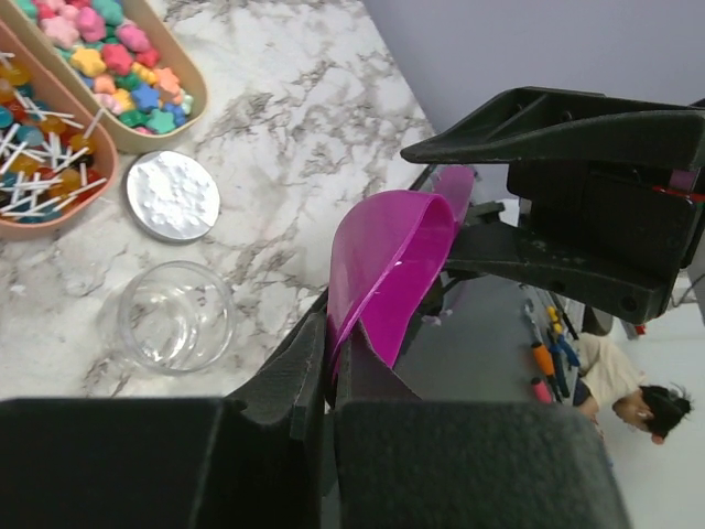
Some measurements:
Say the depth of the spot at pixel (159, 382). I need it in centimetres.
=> Around 34 centimetres.
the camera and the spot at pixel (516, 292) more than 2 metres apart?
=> No.
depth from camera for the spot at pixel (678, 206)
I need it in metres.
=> Approximately 0.18 metres.
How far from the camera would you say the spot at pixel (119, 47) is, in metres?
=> It's roughly 0.34 metres from the lens.
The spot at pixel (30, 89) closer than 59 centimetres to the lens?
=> Yes.
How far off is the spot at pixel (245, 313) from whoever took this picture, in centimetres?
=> About 41 centimetres.
